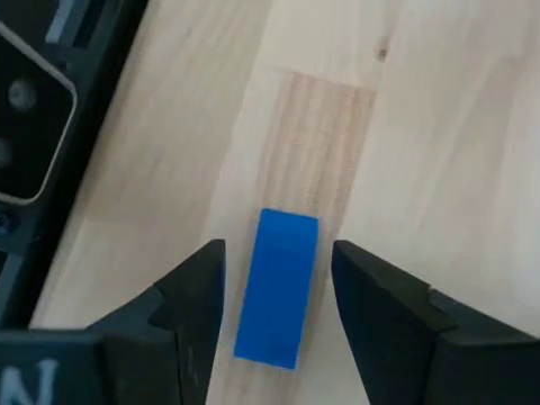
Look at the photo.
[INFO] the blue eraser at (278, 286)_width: 0.8 inches
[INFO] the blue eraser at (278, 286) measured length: 1.9 inches
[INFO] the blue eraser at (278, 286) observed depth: 4.7 inches
